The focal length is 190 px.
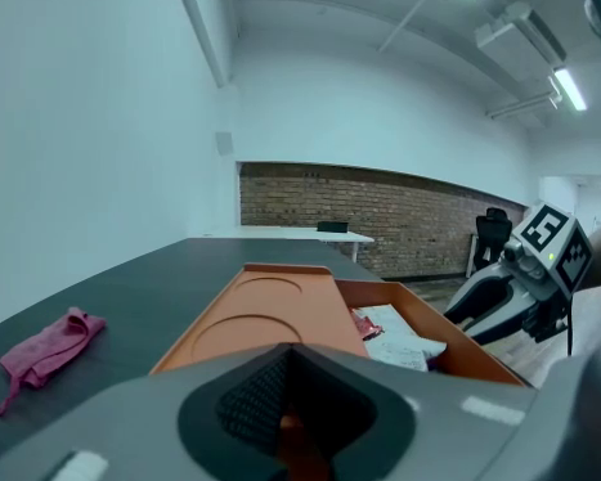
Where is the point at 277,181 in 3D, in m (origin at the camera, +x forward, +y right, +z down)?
(1.931, -0.231, -0.597)

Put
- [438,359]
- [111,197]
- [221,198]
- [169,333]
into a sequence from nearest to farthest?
[438,359]
[169,333]
[111,197]
[221,198]

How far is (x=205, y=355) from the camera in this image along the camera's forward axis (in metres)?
0.12

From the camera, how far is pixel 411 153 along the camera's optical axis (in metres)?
1.96

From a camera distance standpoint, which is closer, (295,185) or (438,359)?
(438,359)

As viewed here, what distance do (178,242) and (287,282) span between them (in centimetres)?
86.7

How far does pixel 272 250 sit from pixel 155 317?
0.55 m

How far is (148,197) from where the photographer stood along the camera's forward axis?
64.9 cm

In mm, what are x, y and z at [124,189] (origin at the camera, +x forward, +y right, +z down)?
(502, -584, -180)

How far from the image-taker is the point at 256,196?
1920 millimetres

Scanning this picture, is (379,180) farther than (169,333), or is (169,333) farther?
(379,180)

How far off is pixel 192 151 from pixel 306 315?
4.165ft

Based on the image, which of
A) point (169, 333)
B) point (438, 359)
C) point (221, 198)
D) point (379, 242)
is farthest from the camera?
point (379, 242)

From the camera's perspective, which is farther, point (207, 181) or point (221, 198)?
point (221, 198)

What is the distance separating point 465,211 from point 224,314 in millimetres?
3346

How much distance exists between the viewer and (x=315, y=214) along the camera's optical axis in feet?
6.72

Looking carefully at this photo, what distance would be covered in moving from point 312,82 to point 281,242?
176.0cm

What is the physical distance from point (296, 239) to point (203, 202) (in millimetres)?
771

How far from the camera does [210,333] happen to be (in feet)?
0.44

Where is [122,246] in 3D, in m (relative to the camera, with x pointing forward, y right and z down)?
(0.505, -0.587, 0.011)

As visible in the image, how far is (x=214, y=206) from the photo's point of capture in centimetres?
156.2

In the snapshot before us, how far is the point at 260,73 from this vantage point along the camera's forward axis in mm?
1591

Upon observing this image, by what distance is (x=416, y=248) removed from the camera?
2.32 m
